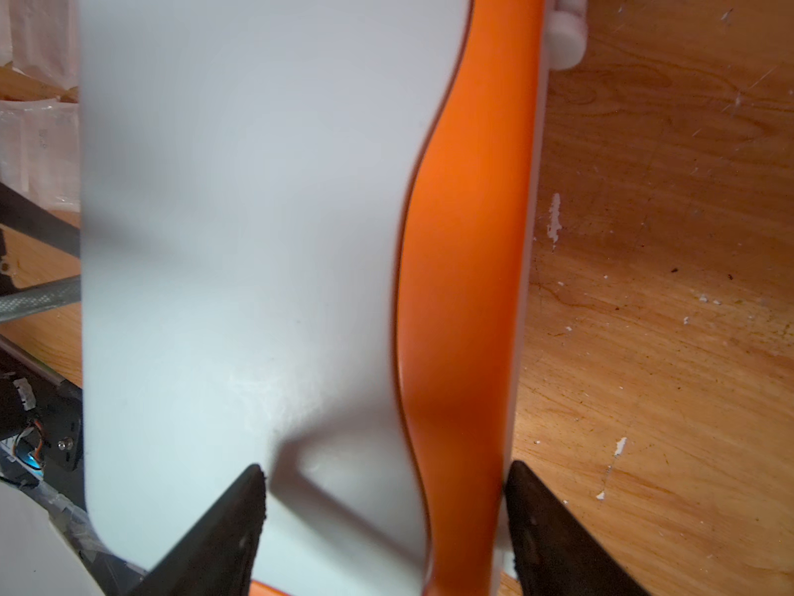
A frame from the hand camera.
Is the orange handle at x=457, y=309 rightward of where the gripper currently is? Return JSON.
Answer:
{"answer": true}
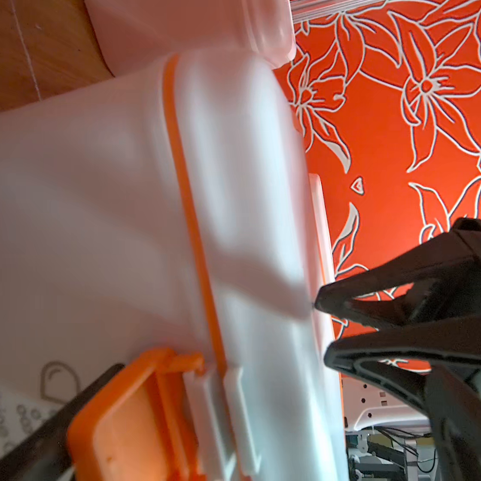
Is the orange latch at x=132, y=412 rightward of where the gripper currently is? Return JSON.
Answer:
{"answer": false}
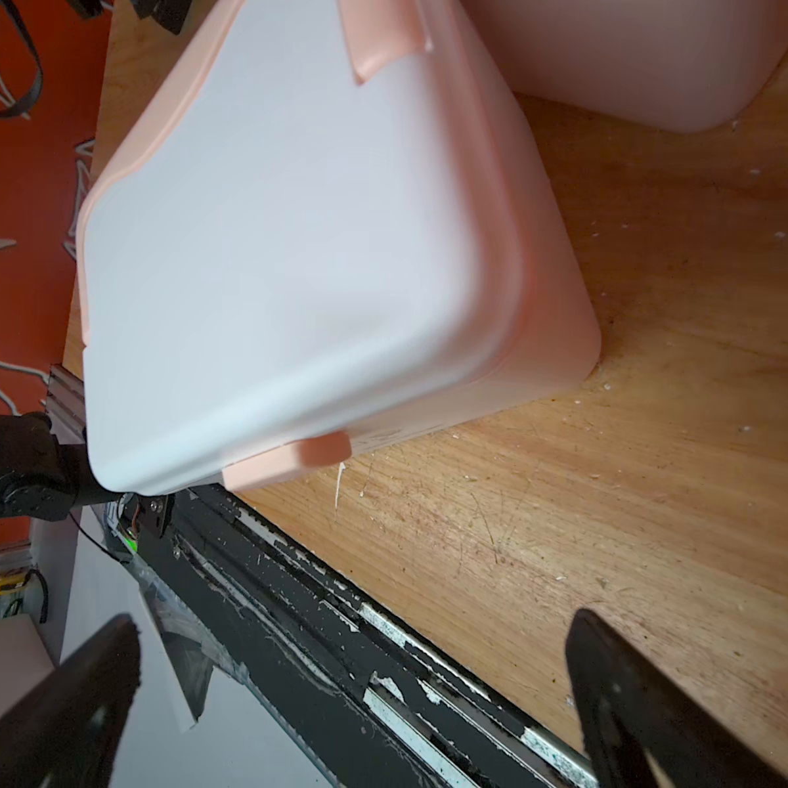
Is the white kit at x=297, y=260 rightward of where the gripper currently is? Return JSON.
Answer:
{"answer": false}
